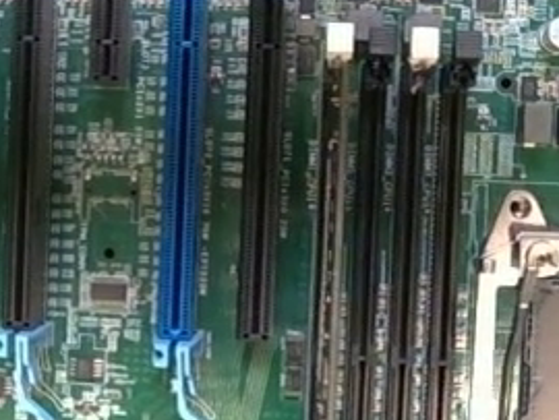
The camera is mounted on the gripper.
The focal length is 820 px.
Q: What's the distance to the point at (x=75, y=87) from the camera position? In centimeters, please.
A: 21.6 centimeters
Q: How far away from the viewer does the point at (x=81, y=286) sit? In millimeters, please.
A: 219 millimeters
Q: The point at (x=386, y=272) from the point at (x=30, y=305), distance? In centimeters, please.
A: 9.4 centimeters
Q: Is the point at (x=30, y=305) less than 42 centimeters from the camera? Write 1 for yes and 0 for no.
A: 1
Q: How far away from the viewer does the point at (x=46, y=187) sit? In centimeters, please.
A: 21.4 centimeters
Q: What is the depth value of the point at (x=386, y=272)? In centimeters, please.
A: 21.8 centimeters
